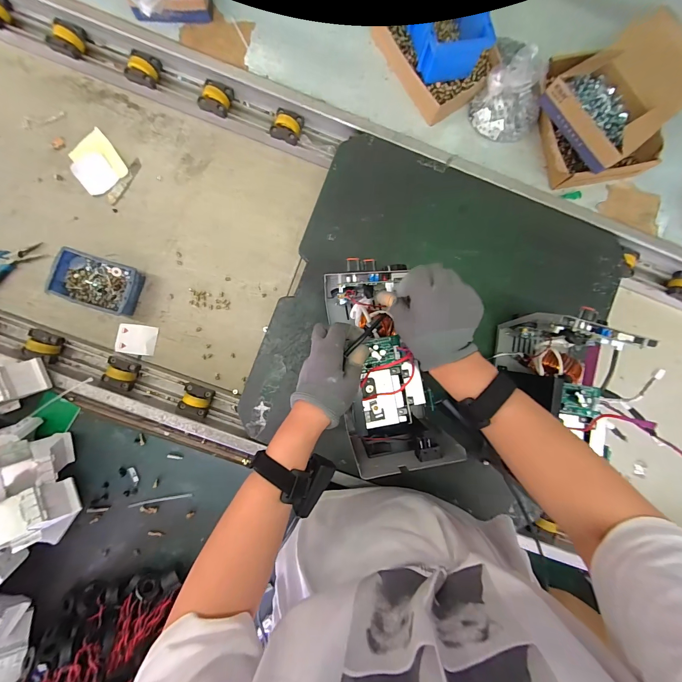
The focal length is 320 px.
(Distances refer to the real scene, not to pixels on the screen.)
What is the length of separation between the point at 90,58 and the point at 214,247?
43.3 centimetres

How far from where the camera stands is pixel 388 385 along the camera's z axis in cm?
44.5

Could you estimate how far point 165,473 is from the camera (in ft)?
1.880

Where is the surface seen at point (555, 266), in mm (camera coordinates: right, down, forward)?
(414, -143, 618)

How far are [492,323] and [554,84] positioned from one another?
1.329 ft

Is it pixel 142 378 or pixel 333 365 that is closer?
pixel 333 365

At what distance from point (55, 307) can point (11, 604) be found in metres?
0.505

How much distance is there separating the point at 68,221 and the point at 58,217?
2.1cm

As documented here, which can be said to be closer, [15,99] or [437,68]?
[437,68]

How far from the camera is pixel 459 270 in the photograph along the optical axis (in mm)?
598

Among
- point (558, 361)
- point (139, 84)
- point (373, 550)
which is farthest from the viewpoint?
point (139, 84)

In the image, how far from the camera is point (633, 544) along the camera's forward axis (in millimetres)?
257

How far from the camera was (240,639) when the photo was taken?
28.4 cm

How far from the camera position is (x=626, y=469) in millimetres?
729

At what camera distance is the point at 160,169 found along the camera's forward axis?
25.80 inches

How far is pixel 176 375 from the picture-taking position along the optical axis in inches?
24.89

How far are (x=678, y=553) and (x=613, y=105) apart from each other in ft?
2.336

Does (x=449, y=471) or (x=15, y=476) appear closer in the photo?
(x=15, y=476)

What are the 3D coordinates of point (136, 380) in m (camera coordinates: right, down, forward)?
(-0.393, 0.076, 0.615)

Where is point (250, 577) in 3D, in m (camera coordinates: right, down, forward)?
(-0.090, 0.235, 0.318)

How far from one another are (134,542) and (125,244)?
565 millimetres

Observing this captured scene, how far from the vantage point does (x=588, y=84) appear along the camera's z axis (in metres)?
0.569

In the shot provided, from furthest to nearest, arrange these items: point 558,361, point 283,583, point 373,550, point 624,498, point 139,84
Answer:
1. point 139,84
2. point 558,361
3. point 283,583
4. point 373,550
5. point 624,498
